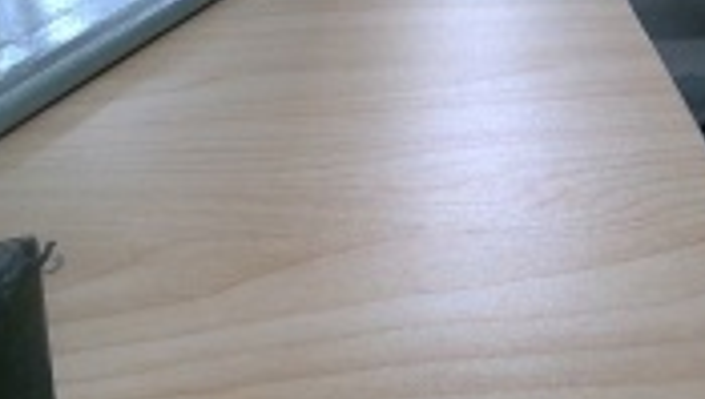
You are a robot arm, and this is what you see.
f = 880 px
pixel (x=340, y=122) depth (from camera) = 27.2 cm
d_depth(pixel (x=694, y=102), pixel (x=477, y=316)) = 143.9 cm
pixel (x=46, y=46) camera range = 34.0 cm
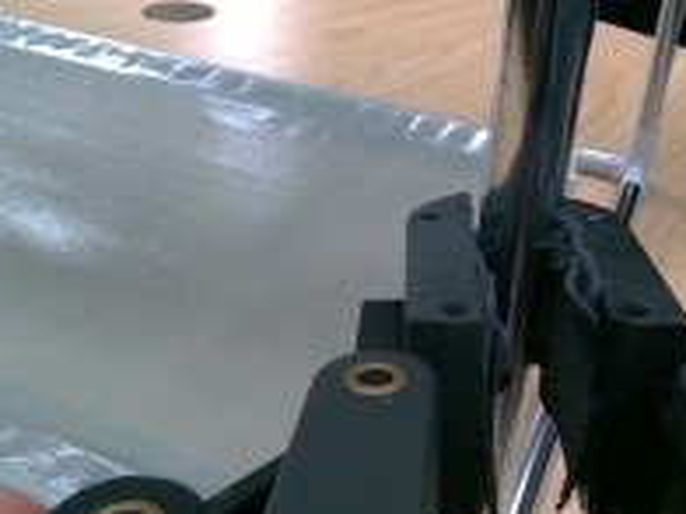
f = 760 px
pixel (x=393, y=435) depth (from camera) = 6.5 cm
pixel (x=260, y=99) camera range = 41.8 cm
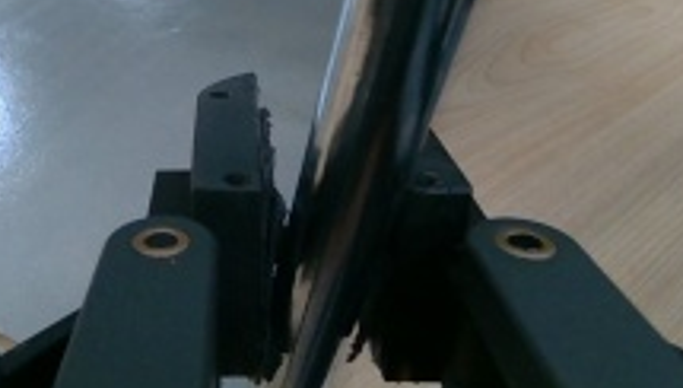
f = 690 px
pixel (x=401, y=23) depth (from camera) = 6.3 cm
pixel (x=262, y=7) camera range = 32.0 cm
